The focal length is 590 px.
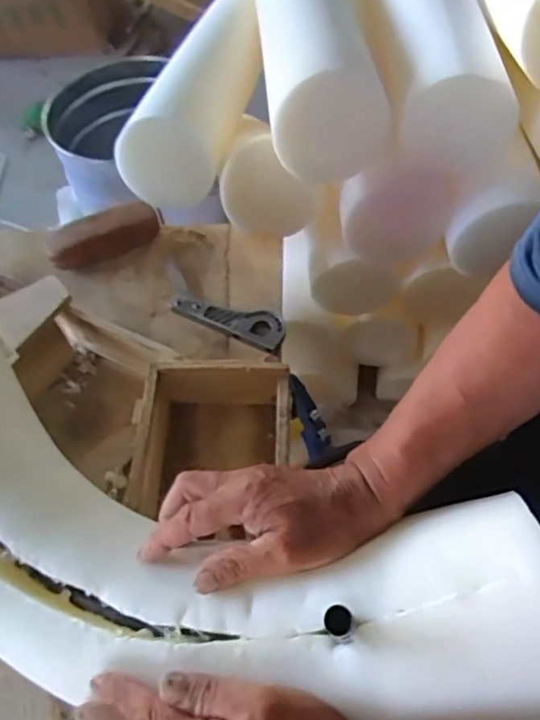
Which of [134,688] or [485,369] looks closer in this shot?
[134,688]

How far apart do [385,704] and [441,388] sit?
0.20 meters

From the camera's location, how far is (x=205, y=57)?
85.9cm

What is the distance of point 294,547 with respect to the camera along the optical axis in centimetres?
36.5

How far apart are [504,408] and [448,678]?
0.565 feet

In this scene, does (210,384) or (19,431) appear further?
(210,384)

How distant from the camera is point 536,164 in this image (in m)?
0.68

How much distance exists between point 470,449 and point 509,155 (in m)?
0.44

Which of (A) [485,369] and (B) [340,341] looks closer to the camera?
(A) [485,369]

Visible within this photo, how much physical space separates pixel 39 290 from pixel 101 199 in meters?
0.42

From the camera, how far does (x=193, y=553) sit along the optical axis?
1.345 ft

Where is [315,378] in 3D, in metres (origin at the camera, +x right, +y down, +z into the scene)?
(0.080, 0.032, 1.040)

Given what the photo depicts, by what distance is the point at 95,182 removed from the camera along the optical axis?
102.9cm

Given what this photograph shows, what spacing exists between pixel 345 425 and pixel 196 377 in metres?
0.46

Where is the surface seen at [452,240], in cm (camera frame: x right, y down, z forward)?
(22.6, -14.8, 74.4)

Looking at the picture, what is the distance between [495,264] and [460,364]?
420mm

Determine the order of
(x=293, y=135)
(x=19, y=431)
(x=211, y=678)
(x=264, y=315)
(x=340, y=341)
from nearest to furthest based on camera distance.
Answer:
(x=211, y=678) < (x=19, y=431) < (x=293, y=135) < (x=264, y=315) < (x=340, y=341)

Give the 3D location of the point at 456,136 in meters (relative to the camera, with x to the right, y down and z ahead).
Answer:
(0.210, -0.253, 0.679)

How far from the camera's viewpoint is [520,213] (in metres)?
0.71

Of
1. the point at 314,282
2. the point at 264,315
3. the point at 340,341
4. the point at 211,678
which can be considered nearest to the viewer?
the point at 211,678

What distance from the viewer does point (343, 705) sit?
1.115ft

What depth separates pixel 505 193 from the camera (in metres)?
0.70

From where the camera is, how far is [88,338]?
2.350ft
